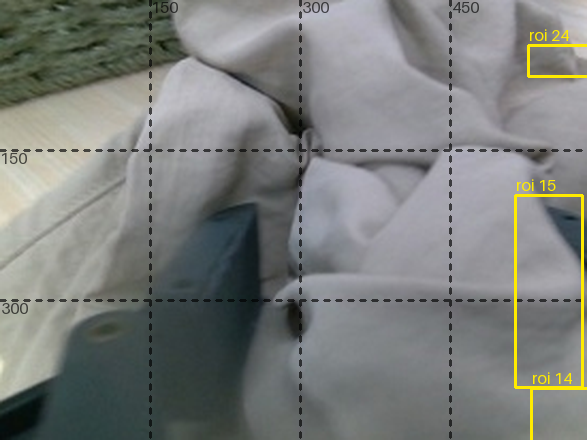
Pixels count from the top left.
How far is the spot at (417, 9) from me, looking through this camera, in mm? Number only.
93
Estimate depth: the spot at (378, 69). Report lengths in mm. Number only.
90
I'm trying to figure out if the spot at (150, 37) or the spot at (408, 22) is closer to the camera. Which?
spot at (408, 22)
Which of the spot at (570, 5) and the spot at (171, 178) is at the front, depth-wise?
spot at (171, 178)
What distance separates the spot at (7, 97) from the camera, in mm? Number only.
212
